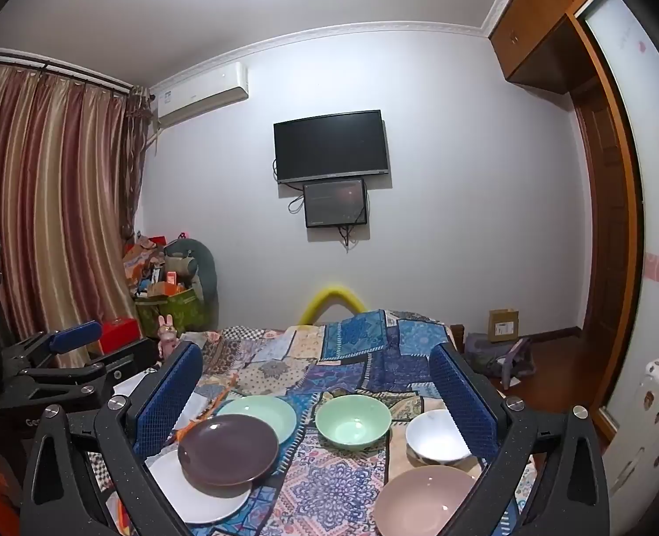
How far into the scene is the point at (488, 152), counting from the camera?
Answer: 1.53m
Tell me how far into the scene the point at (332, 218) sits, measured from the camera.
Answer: 1.71m
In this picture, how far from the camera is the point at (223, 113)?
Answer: 1.78m
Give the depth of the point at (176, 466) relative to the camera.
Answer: 0.34m
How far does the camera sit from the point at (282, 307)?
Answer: 1.93m
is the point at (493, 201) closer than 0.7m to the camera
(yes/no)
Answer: No
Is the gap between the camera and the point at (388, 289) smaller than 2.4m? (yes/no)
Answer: Yes
